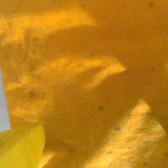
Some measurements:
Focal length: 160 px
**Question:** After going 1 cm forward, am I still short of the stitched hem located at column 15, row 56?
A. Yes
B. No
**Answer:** A

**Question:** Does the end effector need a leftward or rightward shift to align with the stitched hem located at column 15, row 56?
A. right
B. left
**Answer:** B

